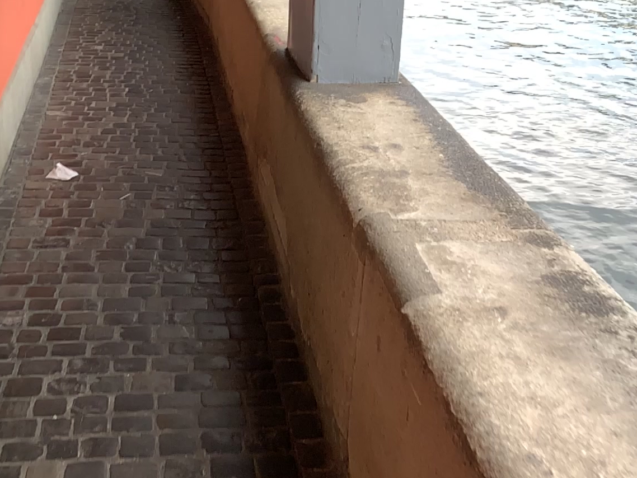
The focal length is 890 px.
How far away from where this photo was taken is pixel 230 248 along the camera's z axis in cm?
321

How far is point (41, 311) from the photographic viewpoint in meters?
2.68

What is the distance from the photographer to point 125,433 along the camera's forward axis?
2.17m

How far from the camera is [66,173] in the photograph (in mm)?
3750

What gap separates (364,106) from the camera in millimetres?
2645

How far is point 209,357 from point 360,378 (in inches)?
28.1

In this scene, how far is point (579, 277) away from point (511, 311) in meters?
0.25

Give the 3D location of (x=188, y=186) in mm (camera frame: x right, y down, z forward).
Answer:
(-545, -223, 3729)

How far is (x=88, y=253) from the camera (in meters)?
3.08

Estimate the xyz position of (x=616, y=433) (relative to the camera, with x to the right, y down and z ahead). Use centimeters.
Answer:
(42, 28, 128)

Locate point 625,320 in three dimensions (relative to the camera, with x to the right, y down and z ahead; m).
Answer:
(0.54, 0.14, 1.59)

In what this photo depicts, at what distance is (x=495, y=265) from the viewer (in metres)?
1.76

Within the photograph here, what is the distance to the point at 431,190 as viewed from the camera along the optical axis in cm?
209

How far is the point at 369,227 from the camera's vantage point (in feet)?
6.28
